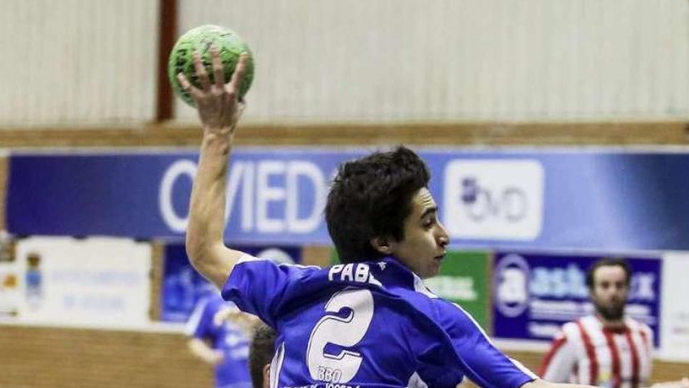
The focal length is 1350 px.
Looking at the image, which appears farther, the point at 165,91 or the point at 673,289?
the point at 165,91

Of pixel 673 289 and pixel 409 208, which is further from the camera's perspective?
pixel 673 289

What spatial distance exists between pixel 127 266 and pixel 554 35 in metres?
5.15

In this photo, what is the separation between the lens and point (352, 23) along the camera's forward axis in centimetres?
1305

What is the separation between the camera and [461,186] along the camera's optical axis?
39.7 feet

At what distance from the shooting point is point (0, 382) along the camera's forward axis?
49.1 ft

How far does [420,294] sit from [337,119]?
31.4 ft

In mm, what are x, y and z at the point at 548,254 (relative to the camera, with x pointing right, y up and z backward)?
(1760, -517, -11636)

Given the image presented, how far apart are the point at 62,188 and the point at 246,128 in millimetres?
2429

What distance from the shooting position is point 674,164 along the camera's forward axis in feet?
36.6

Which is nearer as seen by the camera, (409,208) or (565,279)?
(409,208)

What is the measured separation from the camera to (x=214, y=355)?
10.7m

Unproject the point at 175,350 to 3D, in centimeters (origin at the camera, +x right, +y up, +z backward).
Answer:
(-171, -158, -1367)

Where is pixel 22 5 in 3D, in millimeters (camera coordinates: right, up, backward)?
(-3567, 2085, -14973)

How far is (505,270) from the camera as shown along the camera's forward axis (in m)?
11.9

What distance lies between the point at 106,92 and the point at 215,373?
4.42 metres

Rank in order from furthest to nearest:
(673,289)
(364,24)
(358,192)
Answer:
(364,24) → (673,289) → (358,192)

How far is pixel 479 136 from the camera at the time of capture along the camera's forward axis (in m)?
12.1

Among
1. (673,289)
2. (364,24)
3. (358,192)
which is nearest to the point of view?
(358,192)

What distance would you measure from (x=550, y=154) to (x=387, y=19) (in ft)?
7.27

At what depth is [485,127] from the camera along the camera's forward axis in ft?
39.8

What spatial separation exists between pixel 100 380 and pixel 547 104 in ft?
18.6

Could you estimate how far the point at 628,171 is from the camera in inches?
447
